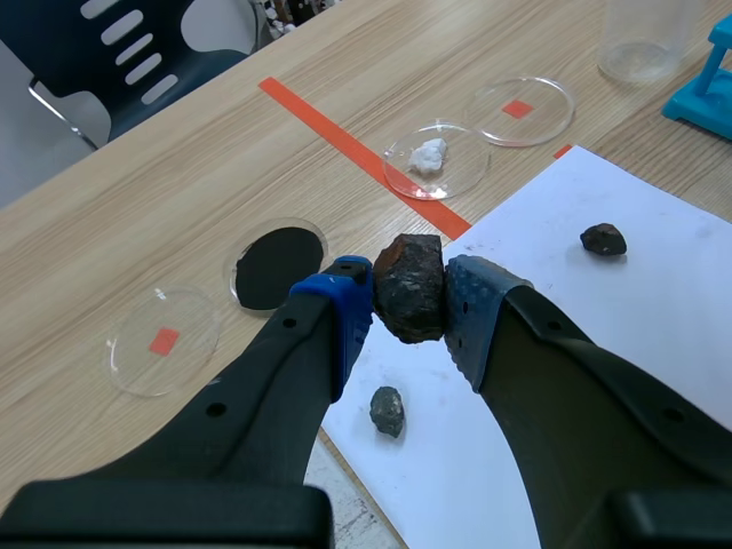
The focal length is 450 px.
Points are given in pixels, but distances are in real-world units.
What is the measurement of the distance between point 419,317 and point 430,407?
0.156 metres

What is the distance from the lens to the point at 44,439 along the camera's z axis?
32.2 cm

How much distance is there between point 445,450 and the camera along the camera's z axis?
0.868 feet

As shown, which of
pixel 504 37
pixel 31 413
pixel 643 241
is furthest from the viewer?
pixel 504 37

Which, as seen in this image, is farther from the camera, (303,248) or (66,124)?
(66,124)

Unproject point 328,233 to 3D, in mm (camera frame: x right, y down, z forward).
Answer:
(-34, -40, 373)

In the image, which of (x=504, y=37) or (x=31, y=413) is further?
(x=504, y=37)

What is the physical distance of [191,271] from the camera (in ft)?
1.253

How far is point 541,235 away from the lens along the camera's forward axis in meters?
0.331

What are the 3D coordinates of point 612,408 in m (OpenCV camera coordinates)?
(0.042, 0.022, 0.077)

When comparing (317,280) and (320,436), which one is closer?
(317,280)

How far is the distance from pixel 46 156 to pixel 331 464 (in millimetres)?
1299

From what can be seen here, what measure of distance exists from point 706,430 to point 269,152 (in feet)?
1.423

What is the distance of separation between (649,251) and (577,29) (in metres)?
0.281

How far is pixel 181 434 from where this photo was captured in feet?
0.237

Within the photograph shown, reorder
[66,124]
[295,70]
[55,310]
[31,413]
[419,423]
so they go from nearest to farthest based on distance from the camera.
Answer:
[419,423], [31,413], [55,310], [295,70], [66,124]

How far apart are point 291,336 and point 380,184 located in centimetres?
31.0

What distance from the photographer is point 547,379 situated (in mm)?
95

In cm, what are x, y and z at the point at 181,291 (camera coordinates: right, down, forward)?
(-15.7, 0.7, 37.2)

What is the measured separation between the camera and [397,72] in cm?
47.6

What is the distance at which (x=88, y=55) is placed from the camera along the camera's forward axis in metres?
0.969

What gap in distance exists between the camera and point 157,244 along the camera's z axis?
0.409m

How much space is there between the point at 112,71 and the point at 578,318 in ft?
3.757
